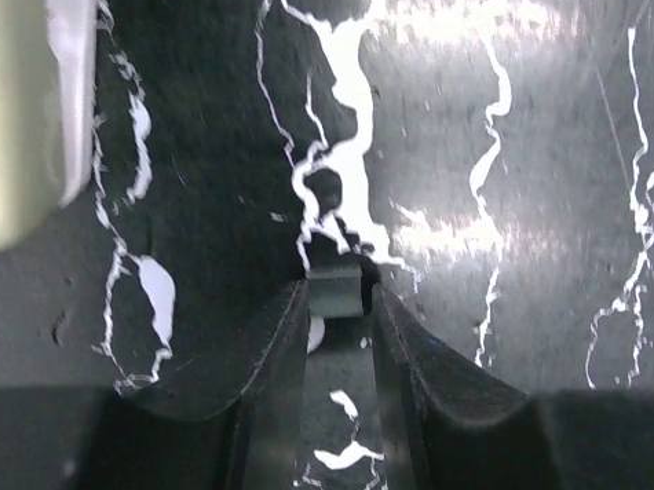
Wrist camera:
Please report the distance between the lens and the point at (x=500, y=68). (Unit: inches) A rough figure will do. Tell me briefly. The point at (x=500, y=68) sits about 5 inches away.
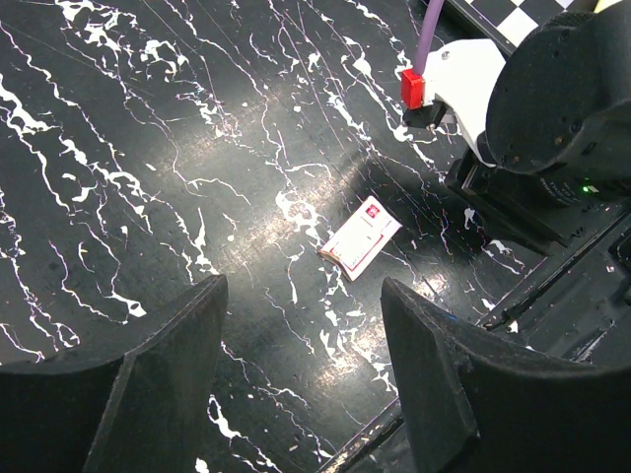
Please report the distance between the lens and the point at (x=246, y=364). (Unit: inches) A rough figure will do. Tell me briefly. The point at (x=246, y=364) sits about 13 inches away.
